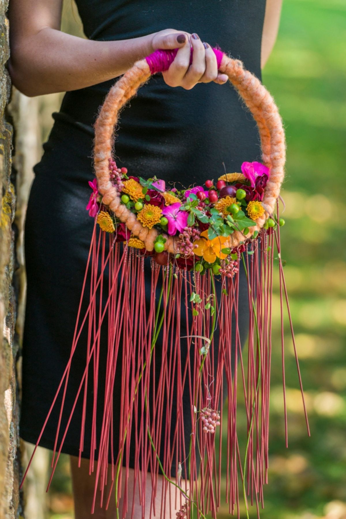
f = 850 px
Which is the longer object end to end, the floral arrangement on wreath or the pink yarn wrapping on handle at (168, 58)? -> the floral arrangement on wreath
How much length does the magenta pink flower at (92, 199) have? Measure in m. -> 0.055 m
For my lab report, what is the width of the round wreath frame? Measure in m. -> 0.265 m
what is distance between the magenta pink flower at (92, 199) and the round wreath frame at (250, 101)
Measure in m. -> 0.262 m
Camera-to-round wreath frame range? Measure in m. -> 1.202 m
